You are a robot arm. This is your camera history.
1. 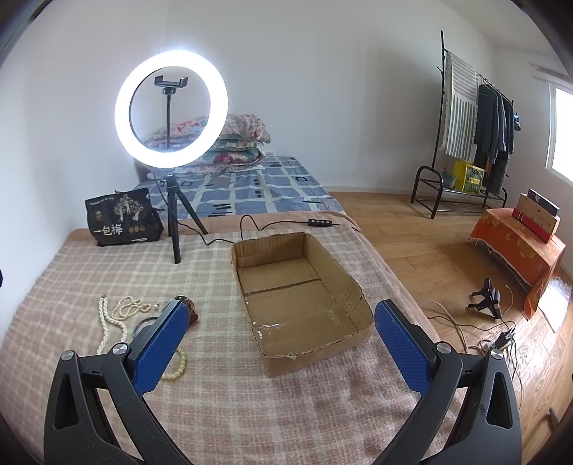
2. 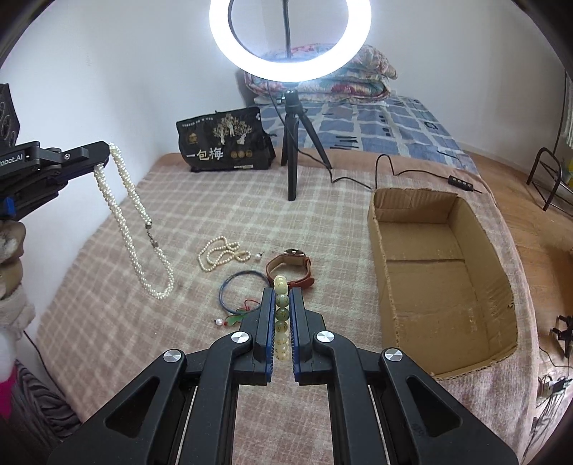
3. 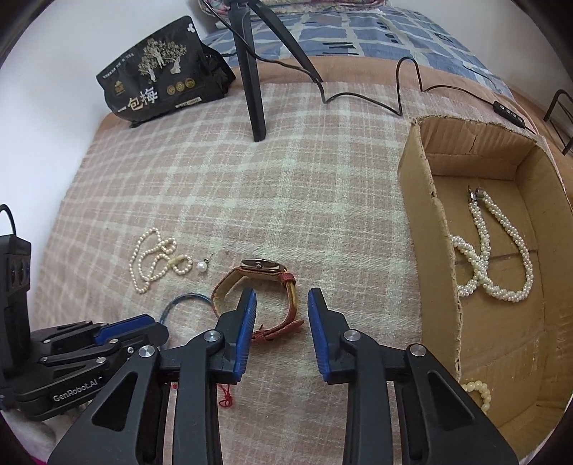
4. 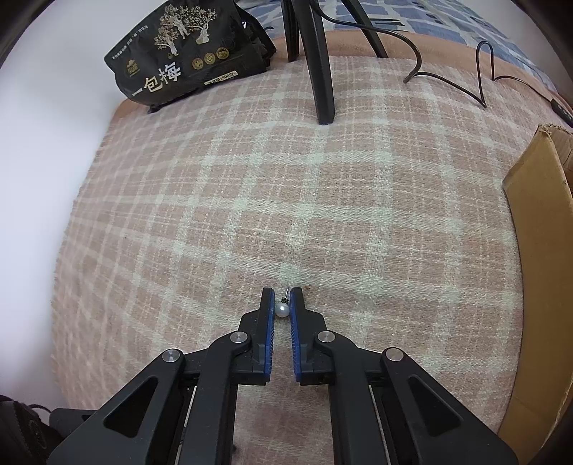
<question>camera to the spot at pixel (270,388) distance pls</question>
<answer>Around 10.7 centimetres</answer>
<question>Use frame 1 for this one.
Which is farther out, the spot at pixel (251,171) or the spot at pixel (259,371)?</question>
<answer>The spot at pixel (251,171)</answer>
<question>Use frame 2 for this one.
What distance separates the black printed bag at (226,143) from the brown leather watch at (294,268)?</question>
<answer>Around 34.0 centimetres</answer>
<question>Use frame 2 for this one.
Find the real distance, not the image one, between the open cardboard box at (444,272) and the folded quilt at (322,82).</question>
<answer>Around 99.8 centimetres</answer>
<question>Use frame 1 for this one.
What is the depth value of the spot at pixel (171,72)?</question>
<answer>Around 30.6 centimetres</answer>
